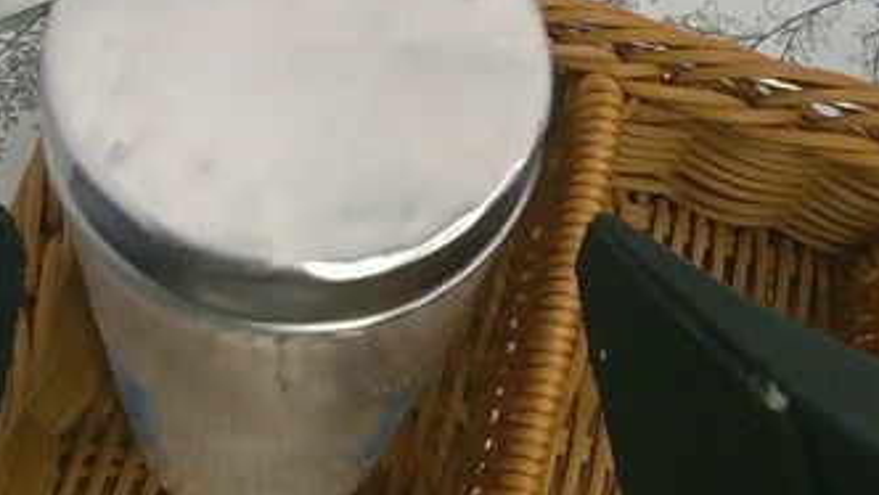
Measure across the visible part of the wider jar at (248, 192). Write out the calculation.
Physical size ~ 5.4 cm
Opposite edges: (79, 246), (548, 99)
Size in the image = sqrt((548 - 79)**2 + (246 - 99)**2) = 491 px
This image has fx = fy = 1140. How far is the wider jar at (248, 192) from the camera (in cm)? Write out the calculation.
Depth = focal length * physical size / size in the image = 1140 * 5.4 / 491 = 12.5 cm
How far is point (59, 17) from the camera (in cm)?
12.6
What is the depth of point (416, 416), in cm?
25.9
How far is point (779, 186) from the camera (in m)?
0.262
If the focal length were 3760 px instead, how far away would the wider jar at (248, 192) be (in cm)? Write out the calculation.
Depth = focal length * physical size / size in the image = 3760 * 5.4 / 491 = 41.4 cm
